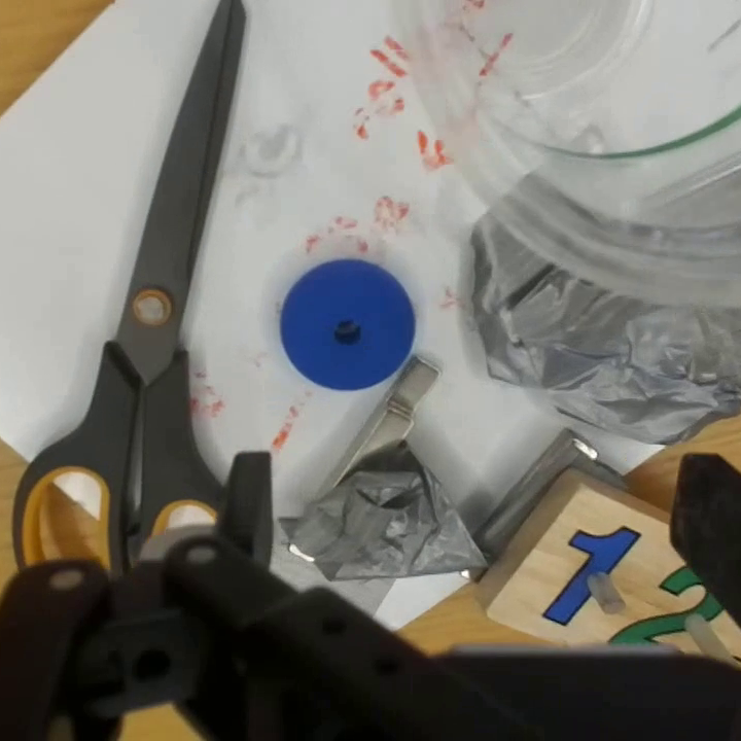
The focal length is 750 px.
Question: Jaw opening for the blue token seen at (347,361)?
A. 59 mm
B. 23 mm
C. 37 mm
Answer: C.

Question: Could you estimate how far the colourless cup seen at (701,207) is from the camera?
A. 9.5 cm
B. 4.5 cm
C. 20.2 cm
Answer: C.

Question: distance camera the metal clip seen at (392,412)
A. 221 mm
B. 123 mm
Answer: A.

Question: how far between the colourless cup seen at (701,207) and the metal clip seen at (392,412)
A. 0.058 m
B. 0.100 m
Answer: B.

